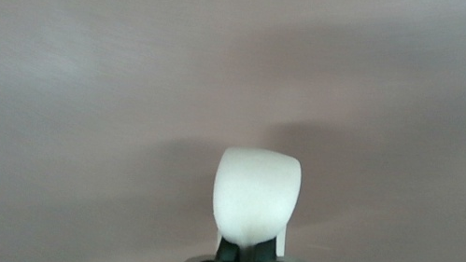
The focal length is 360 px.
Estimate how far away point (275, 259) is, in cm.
12.8
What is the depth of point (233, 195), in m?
0.140
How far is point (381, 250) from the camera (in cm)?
23.9
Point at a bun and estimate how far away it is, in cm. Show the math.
Pixel: (256, 199)
Edge pixels: (241, 246), (266, 150)
Apparent span = sqrt((266 - 241)^2 + (246 - 150)^2) = 99 px
Actual span ≈ 4.1 cm
Depth = focal length * actual span / apparent span = 360 * 4.1 / 99 = 14.9 cm
